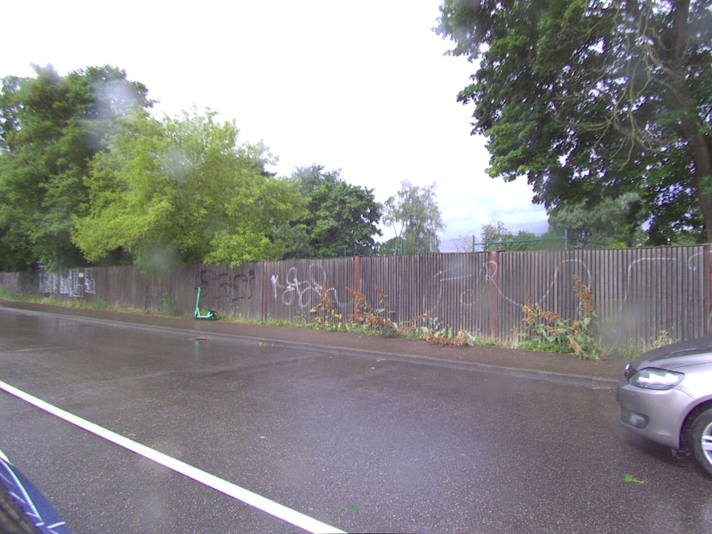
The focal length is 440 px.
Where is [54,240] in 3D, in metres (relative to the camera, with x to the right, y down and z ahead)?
(-14.88, -1.30, 22.51)

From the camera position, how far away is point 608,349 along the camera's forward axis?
804 cm

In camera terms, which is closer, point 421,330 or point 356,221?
point 421,330

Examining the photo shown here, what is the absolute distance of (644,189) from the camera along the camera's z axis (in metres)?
14.1

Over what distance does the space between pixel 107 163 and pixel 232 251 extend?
7.90 meters

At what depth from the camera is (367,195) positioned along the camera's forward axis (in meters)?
68.7

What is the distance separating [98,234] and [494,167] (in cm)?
1400

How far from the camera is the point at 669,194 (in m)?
17.0

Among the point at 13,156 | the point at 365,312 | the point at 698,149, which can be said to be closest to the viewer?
the point at 365,312

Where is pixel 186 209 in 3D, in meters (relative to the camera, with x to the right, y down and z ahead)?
(-7.44, -2.46, 19.84)

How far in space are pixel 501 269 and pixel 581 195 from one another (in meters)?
8.15

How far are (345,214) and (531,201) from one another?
4812 cm

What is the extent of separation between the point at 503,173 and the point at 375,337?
760cm

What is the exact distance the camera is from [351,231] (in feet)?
213

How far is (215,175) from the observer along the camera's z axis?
738 inches

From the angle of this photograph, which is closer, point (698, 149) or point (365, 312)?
point (365, 312)

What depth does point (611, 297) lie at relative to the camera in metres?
8.54

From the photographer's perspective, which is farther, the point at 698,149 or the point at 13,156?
the point at 13,156

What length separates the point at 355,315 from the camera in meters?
12.5

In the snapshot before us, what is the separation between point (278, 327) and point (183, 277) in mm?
6346

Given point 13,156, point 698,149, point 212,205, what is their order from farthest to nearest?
point 13,156
point 212,205
point 698,149

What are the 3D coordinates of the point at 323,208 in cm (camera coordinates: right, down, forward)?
(-461, -818, 6471)

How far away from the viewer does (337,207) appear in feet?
212
